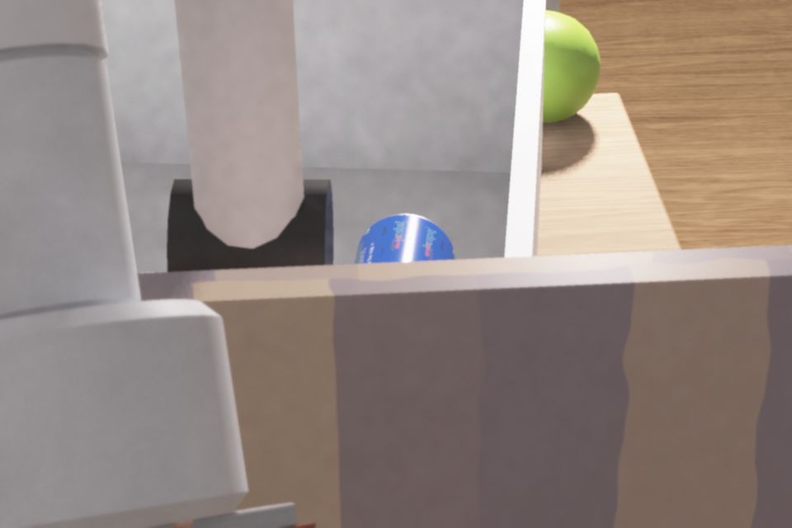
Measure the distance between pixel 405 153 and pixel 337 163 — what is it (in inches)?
1.69

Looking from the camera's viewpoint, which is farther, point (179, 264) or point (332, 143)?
point (332, 143)

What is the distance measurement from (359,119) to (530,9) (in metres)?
0.135

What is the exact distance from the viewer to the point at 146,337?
1.627 ft

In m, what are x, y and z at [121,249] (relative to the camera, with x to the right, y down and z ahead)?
(-0.067, -0.004, 0.521)

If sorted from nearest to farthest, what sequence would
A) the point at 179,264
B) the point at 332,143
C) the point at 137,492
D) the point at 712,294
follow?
the point at 137,492, the point at 712,294, the point at 179,264, the point at 332,143

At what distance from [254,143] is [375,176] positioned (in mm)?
511

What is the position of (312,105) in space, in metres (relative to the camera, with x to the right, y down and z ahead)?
(-0.051, -0.096, 1.287)

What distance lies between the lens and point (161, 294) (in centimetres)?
66.7

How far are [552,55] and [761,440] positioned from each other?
0.648 meters

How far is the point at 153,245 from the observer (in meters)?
1.219

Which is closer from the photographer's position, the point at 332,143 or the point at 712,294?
the point at 712,294

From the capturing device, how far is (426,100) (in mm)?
1279

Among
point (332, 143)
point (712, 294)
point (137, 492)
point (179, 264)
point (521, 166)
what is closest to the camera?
point (137, 492)

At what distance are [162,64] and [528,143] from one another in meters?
0.309

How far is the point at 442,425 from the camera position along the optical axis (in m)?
0.692

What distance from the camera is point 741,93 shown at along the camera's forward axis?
11.014 feet

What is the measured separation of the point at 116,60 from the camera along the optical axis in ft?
4.210

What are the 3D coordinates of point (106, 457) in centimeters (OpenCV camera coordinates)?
(-6.6, 4.4, 48.7)

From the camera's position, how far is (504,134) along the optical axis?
50.63 inches

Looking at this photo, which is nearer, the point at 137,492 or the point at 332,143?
the point at 137,492

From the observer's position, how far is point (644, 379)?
68.9 centimetres

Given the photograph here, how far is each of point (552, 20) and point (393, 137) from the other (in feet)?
0.440
